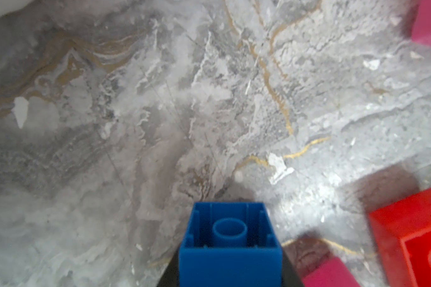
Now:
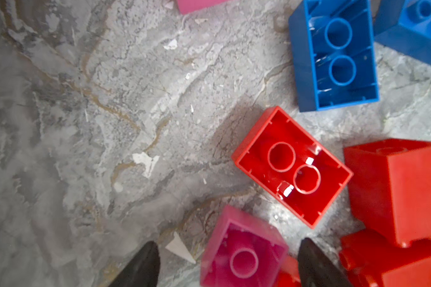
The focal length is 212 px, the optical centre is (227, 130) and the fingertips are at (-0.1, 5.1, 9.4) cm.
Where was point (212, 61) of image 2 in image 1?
[402, 105]
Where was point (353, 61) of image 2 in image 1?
out of view
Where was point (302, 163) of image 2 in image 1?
out of view
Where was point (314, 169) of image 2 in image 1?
out of view
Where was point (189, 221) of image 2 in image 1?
[286, 247]
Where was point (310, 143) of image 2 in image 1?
out of view
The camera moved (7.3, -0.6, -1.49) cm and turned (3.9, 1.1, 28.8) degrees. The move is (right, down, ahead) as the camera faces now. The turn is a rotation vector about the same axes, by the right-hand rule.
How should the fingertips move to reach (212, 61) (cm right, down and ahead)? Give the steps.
In image 1: (402, 105)
Lens distortion: small
With the camera's turn undone = (402, 105) rotated by (-3.9, -1.1, -28.8) degrees = (363, 42)
Shift in x = 363 − 212 = 151 px
Pixels from centre = 363 − 227 = 136 px
Depth = (focal length × move right − pixels from centre × move ahead) ÷ shift = (212 × 7.3 − 136 × (-1.49)) ÷ 151 = (1547.6 − (-202.64)) ÷ 151 = 1750.24 ÷ 151 = 11.6 cm
Right of the camera ≈ -0.8 cm
Down from the camera ≈ -3.5 cm
Offset = (right, down, depth) − fingertips = (-0.8, -3.5, 11.6) − (-0.1, 5.1, 9.4) = (-0.7, -8.6, 2.2) cm
Between the fingers? no
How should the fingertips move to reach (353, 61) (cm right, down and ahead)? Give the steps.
In image 1: out of view, so can't triangulate
Estimated depth ≈ 10.7 cm
Right of the camera ≈ 6.4 cm
Down from the camera ≈ -3.3 cm
Offset = (right, down, depth) − fingertips = (6.4, -3.3, 10.7) − (-0.1, 5.1, 9.4) = (6.5, -8.4, 1.3) cm
Between the fingers? no
